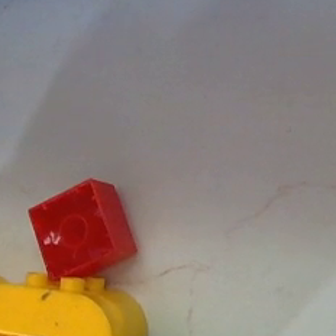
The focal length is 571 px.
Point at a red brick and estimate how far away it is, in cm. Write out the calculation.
Position in the image: (83, 228)
Edges: (37, 245), (127, 215)
Size in pixels = √((127 − 37)² + (245 − 215)²) = 95 px
True size ≈ 3.7 cm
Depth = focal length × true size / size in pixels = 571 × 3.7 / 95 = 22.2 cm
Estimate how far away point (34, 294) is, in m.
0.217
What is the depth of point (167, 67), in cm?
24.8
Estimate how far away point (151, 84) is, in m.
0.249
